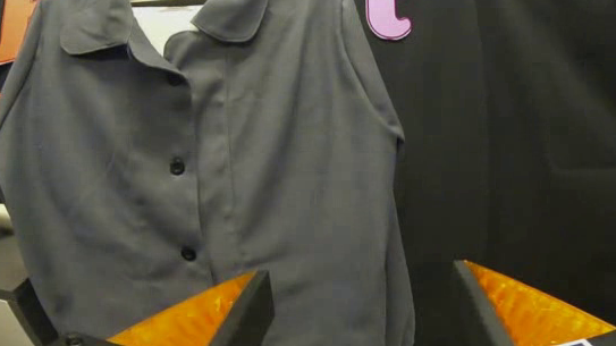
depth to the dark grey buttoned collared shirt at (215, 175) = 35.3 cm
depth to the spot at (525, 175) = 101.7 cm
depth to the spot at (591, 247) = 83.5 cm
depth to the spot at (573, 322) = 8.2 cm
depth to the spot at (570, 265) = 89.6 cm
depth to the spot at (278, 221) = 36.6 cm
